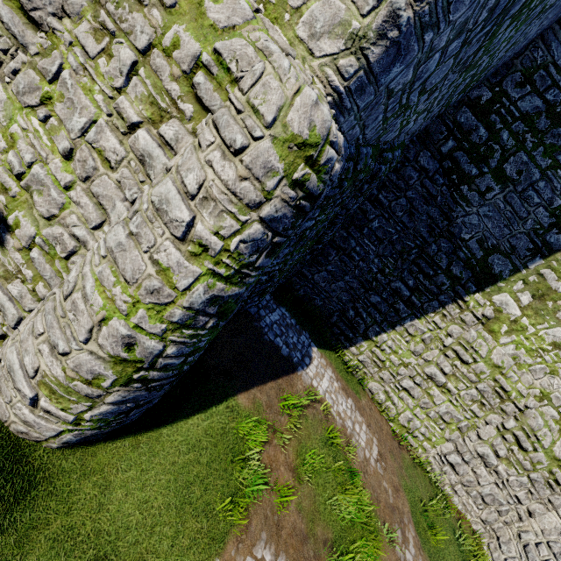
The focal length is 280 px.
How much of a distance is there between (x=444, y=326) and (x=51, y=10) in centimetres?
1272

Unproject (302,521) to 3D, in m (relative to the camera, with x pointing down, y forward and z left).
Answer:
(5.25, 6.12, -0.49)

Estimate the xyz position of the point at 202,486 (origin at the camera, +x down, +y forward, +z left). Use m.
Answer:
(3.65, 4.98, 1.39)

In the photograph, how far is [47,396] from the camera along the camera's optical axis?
354 cm

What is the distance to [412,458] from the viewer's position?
1104cm

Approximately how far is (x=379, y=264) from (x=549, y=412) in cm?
852

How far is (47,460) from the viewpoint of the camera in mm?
4070

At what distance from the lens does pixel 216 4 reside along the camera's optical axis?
2.93 m

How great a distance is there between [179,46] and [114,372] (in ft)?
12.3

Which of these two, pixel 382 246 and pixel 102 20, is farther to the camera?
pixel 382 246

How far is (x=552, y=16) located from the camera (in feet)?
23.0

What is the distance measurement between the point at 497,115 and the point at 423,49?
808 centimetres

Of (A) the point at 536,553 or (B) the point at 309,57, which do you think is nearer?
(B) the point at 309,57

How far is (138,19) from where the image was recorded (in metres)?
3.06

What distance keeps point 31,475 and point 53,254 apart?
3.06m

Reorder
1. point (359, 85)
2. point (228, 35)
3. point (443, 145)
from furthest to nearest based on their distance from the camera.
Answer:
point (443, 145) > point (359, 85) > point (228, 35)

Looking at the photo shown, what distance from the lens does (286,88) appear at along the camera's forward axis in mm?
2746

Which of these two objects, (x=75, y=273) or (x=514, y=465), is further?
(x=514, y=465)

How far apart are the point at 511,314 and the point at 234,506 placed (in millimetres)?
11007

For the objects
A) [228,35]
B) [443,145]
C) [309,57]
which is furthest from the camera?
[443,145]

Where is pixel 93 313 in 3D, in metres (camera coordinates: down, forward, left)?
(0.37, 3.20, 2.13)

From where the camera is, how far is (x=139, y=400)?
4.00 meters

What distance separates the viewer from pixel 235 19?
2.92m
